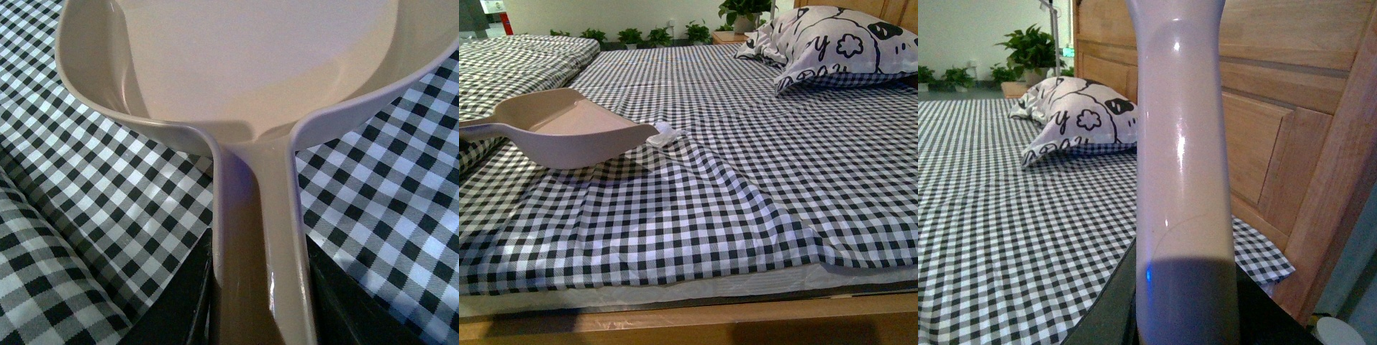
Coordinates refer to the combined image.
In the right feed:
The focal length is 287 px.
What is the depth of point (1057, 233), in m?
0.527
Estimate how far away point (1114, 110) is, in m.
0.867
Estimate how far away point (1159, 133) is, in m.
0.078
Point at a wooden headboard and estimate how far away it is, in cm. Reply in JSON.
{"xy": [1277, 122], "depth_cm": 53.5}
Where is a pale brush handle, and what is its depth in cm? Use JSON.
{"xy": [1182, 144], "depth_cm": 7.5}
